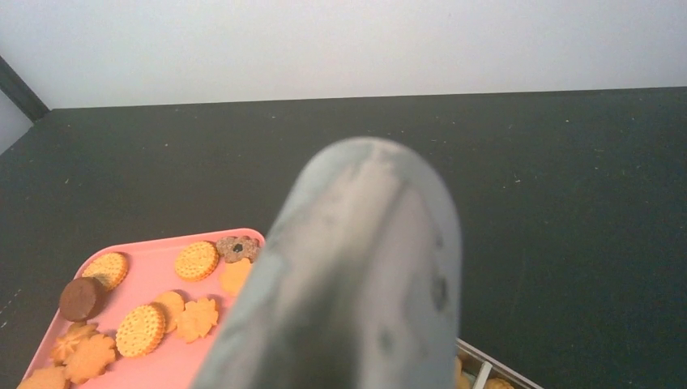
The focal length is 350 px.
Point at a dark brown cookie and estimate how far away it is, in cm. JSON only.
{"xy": [82, 297], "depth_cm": 34.9}
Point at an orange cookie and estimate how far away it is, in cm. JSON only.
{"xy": [142, 327], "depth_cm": 32.6}
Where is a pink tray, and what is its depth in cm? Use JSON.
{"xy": [165, 369], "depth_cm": 31.3}
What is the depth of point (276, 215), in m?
0.420
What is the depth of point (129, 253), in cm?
40.7
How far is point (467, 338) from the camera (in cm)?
29.8
